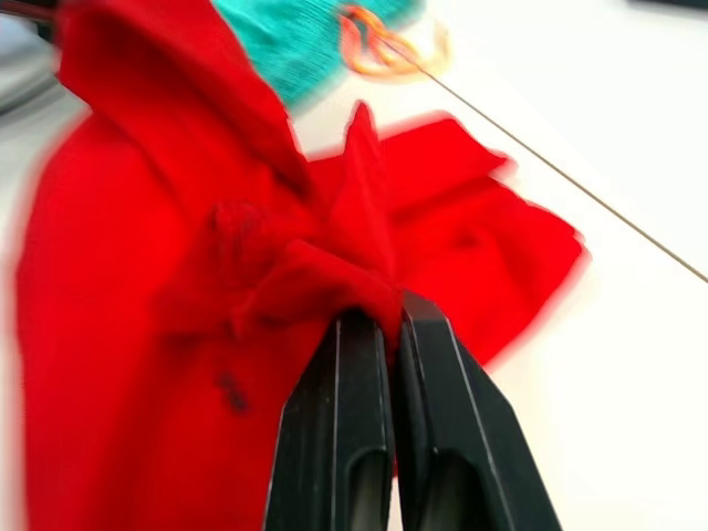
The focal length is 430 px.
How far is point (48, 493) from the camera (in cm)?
14.1
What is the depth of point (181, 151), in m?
0.189
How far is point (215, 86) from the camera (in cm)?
17.4
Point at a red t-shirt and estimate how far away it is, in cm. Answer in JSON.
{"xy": [166, 332], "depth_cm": 16.1}
